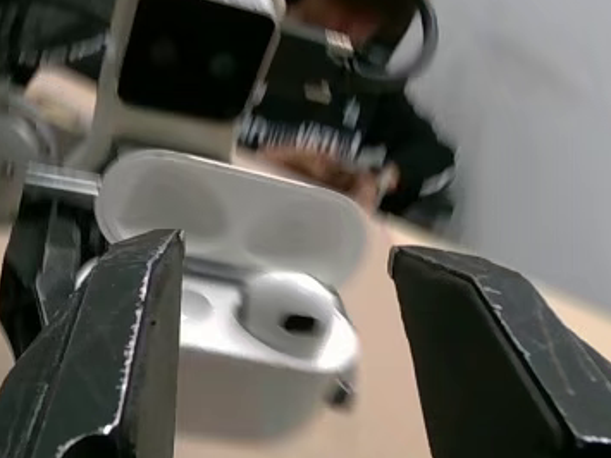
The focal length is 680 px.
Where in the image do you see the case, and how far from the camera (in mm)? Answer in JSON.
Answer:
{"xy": [248, 338], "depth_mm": 142}

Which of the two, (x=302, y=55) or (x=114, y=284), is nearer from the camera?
(x=114, y=284)

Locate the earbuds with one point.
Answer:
(291,309)

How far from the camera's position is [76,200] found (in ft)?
0.558

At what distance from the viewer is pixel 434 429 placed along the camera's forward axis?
0.089 meters

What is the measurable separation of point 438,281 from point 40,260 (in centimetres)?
9.2

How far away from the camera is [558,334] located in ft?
0.235

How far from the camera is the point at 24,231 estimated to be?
0.503 feet

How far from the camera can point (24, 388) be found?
0.201 feet

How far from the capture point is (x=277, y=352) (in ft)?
0.460

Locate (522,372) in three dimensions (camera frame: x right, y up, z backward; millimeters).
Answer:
(21, -14, -68)

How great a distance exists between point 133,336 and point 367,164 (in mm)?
1109

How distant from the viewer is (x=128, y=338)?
0.214ft

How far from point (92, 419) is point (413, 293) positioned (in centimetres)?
5.1

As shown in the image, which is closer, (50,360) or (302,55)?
(50,360)

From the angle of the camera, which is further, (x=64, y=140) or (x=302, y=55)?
(x=64, y=140)

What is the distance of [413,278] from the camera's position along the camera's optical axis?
96mm

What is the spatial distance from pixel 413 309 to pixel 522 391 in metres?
0.030

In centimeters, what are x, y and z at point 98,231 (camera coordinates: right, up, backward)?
(-5.3, -0.1, -17.0)
